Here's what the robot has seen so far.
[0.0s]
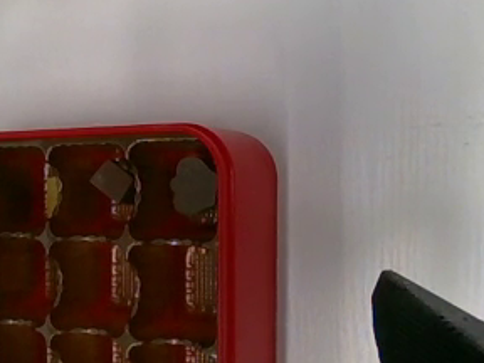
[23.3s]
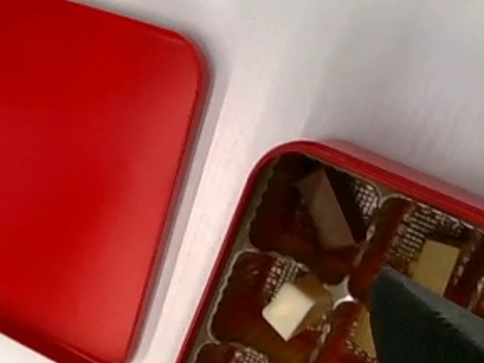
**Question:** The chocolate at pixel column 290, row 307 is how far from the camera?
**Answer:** 27.1cm.

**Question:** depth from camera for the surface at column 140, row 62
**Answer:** Close to 32.7cm.

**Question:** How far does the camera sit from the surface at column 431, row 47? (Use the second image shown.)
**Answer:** Maybe 28.1cm.

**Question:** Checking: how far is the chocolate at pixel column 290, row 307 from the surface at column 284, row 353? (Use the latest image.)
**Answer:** Roughly 2.0cm in a straight line.

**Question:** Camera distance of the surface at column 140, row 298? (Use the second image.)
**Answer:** Estimated at 33.6cm.

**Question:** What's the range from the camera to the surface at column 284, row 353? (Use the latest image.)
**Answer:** Depth: 27.2cm.

